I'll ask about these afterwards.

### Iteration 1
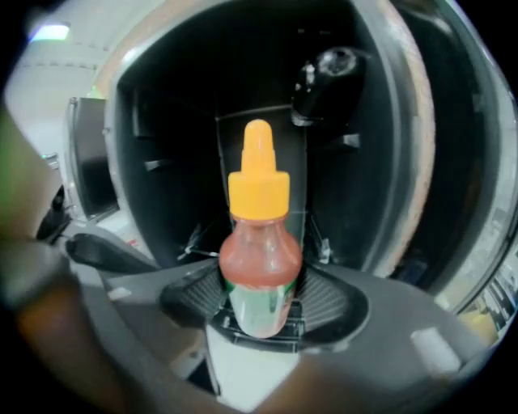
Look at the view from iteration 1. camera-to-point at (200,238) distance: 11.1 inches

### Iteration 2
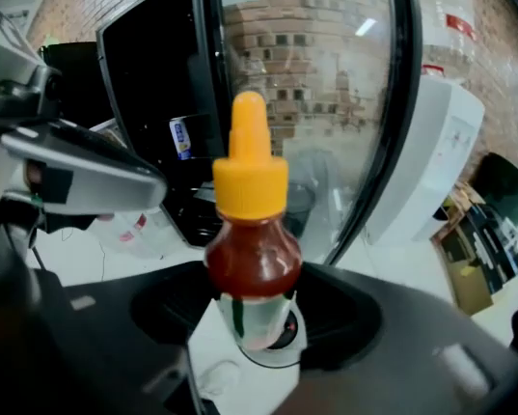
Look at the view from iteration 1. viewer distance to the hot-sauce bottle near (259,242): 2.8 inches

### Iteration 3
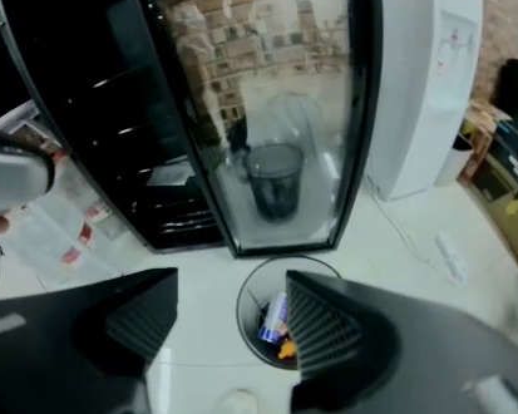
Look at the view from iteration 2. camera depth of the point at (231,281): 2.6 inches
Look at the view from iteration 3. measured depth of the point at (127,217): 22.1 inches
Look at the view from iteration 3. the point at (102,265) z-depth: 25.2 inches
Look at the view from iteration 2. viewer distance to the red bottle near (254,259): 2.5 inches
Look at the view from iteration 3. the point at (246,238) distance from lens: 24.7 inches
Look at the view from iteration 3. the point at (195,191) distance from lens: 26.3 inches
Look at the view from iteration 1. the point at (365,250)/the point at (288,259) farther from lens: the point at (365,250)
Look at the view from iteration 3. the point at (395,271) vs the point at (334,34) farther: the point at (395,271)
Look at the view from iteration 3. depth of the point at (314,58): 10.3 inches
